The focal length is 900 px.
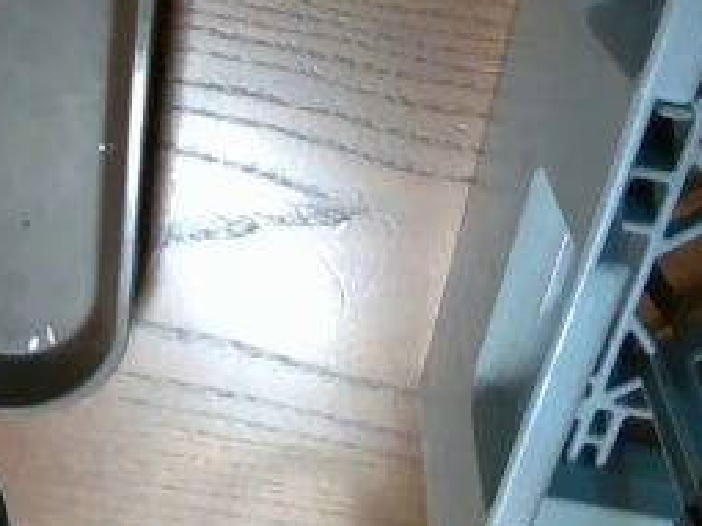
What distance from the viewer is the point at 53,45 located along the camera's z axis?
9.46 inches

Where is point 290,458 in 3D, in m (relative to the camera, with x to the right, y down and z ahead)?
(-0.022, 0.068, 0.318)

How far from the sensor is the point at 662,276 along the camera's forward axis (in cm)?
26.4

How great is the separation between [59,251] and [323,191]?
0.281ft

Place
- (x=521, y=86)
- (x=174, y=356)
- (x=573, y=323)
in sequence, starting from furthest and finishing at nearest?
(x=174, y=356)
(x=521, y=86)
(x=573, y=323)

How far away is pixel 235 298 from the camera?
0.931 feet

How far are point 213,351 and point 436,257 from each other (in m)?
0.08

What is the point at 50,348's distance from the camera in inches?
11.63

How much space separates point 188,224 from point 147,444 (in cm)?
9.4

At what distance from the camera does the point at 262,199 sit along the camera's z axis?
0.26 meters

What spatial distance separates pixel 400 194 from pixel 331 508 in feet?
0.43

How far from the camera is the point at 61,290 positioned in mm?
284

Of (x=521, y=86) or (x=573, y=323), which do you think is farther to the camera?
(x=521, y=86)

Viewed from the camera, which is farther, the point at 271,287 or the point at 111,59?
the point at 271,287

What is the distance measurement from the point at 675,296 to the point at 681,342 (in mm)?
15

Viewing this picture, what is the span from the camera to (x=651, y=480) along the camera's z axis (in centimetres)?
28.4

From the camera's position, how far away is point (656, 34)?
130 mm

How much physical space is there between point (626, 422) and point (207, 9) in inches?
6.96

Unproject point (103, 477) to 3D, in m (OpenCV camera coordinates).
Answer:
(-0.092, 0.079, 0.331)

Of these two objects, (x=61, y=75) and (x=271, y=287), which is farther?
(x=271, y=287)

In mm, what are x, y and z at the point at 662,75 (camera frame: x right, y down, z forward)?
(46, -28, 132)

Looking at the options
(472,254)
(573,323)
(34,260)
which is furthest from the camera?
(34,260)

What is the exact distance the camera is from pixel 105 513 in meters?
0.34
